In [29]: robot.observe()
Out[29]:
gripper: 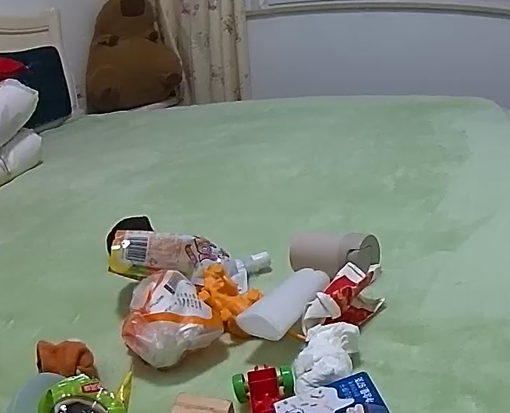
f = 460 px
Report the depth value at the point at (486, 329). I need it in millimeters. 314 mm
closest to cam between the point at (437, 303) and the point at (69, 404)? The point at (69, 404)
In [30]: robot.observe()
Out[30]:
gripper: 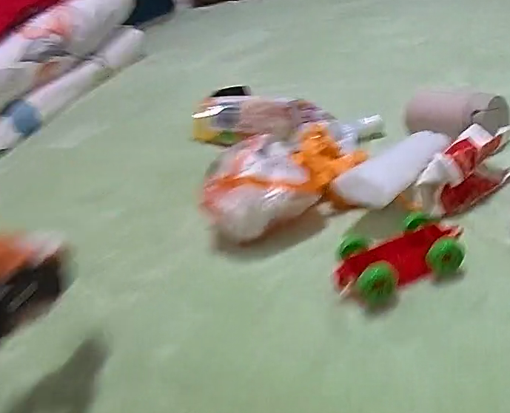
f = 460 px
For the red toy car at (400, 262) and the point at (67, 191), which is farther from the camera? The point at (67, 191)
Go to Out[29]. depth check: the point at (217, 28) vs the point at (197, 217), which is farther The point at (217, 28)
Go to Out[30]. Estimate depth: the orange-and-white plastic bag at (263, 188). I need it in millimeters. 286 mm
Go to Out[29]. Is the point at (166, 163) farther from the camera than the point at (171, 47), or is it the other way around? The point at (171, 47)
